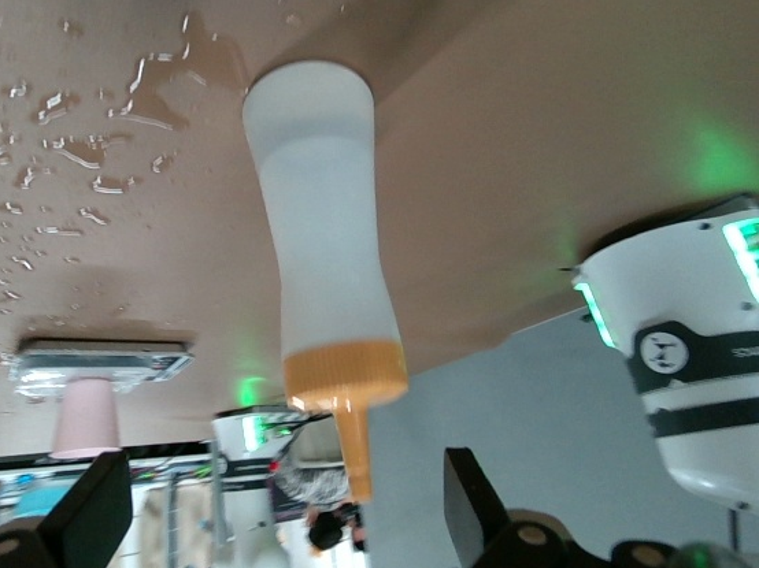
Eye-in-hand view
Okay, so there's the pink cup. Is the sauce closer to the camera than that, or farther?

closer

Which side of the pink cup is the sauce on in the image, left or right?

right

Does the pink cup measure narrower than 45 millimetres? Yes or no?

no

